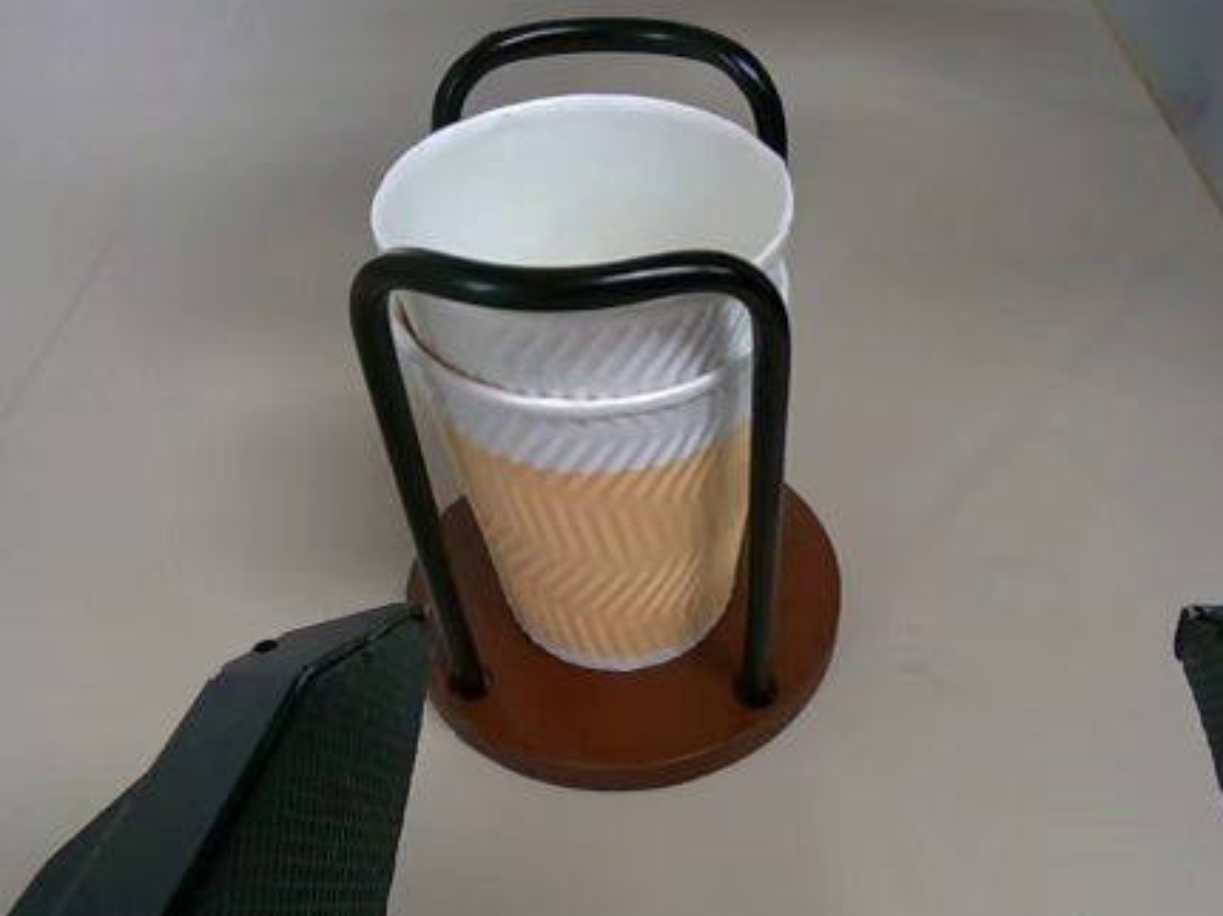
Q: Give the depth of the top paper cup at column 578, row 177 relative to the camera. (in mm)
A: It's 216mm away.
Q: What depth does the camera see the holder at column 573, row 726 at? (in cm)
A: It's 23.9cm away.
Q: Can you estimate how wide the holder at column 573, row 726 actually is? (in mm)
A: 71mm or so.
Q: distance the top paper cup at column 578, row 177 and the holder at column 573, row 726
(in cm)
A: I'd say 11.3cm.
